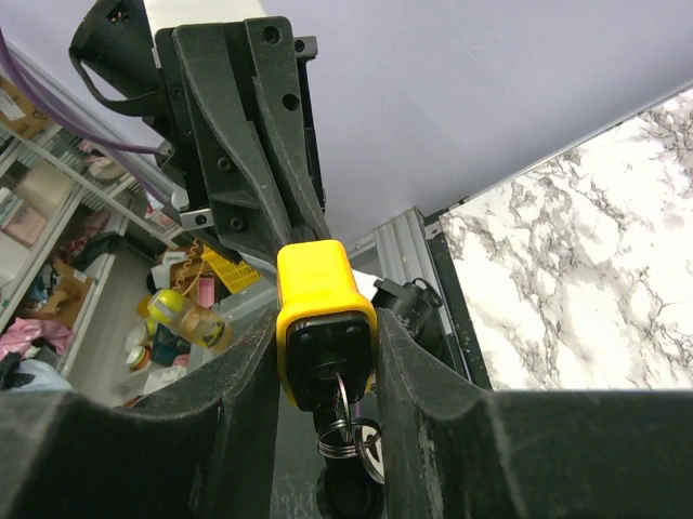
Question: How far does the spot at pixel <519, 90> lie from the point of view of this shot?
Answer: 642 millimetres

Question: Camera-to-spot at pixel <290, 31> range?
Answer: 198 millimetres

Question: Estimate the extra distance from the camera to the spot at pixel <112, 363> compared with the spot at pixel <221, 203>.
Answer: 2118 millimetres

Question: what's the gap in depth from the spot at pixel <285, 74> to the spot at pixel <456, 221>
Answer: 529 millimetres

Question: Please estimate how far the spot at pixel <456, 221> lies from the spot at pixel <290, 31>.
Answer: 568 millimetres

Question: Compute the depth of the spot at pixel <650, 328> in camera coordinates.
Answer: 465 millimetres

